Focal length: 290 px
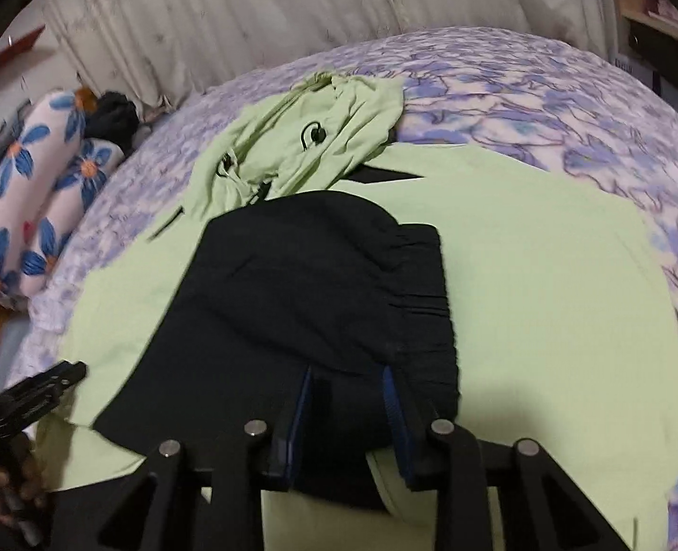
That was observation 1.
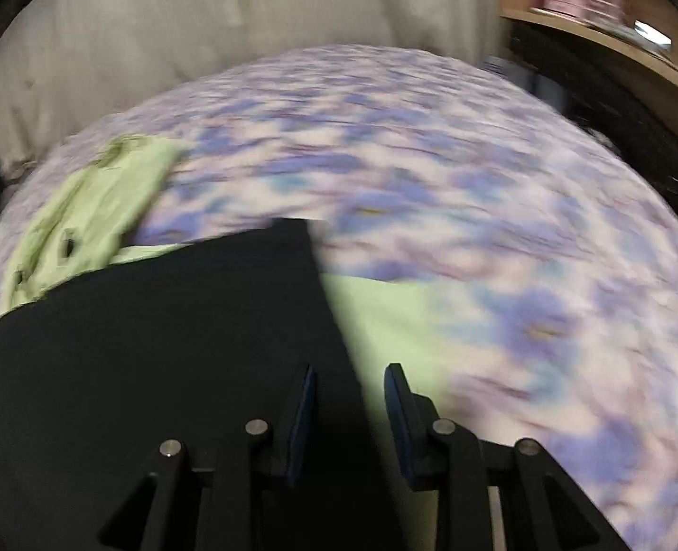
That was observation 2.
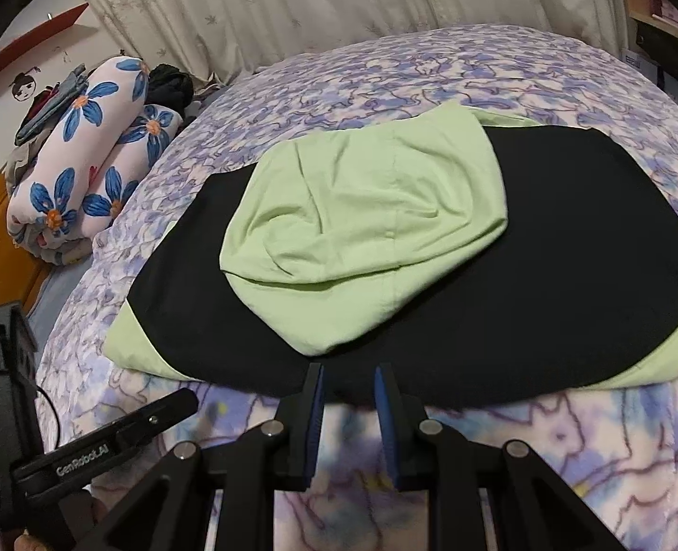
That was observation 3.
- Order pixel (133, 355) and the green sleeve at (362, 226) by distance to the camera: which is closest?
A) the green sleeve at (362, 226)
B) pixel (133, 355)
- A
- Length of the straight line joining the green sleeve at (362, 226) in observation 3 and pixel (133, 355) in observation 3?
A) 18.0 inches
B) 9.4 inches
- B
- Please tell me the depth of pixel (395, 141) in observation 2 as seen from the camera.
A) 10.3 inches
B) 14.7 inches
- A
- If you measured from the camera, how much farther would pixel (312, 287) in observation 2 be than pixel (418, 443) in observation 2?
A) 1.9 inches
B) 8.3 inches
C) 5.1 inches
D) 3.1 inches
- D
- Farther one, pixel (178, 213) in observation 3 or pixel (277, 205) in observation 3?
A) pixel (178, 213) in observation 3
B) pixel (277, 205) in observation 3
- A
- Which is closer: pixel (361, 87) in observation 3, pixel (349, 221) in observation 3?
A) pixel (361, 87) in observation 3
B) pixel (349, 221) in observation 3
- B
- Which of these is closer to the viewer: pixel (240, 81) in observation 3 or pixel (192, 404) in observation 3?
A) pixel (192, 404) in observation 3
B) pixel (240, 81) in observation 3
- A
